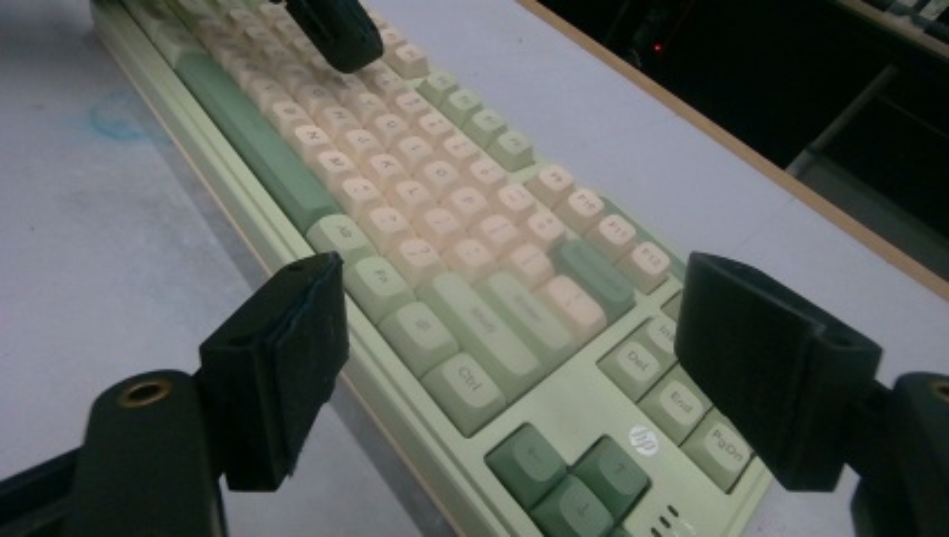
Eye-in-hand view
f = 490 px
Is the Ctrl key at <462, 388> more than 0.95 centimetres in width?
[1] No [2] Yes
[2] Yes
What's the depth to the green space bar at <287, 180>?
[1] 5 centimetres [2] 19 centimetres [3] 9 centimetres [4] 2 centimetres
[2] 19 centimetres
